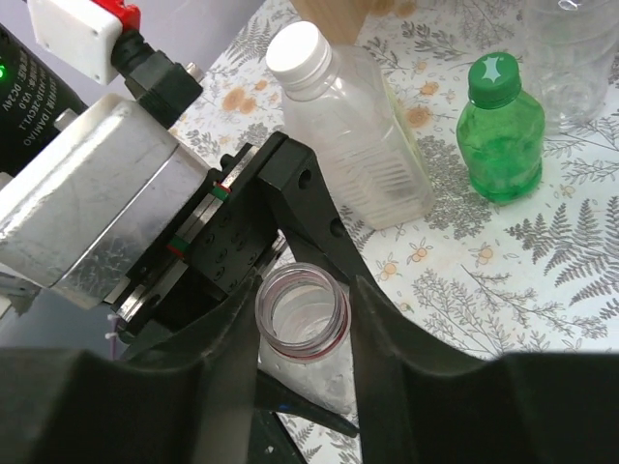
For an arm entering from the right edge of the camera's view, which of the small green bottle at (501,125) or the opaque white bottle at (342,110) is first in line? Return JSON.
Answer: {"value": "the small green bottle"}
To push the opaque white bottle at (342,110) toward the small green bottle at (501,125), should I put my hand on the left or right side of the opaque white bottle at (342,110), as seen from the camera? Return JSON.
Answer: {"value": "left"}
